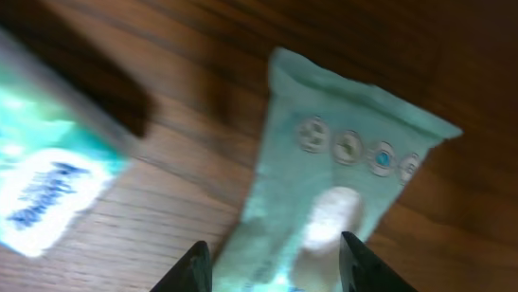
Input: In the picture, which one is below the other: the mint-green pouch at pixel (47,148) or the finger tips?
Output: the finger tips
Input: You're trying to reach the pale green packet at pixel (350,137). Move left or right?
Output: right
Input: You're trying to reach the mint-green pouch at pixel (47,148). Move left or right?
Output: left
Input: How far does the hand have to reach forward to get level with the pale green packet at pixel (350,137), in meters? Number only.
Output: 0.070
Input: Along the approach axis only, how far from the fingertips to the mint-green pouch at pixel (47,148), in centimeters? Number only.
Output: 1.6
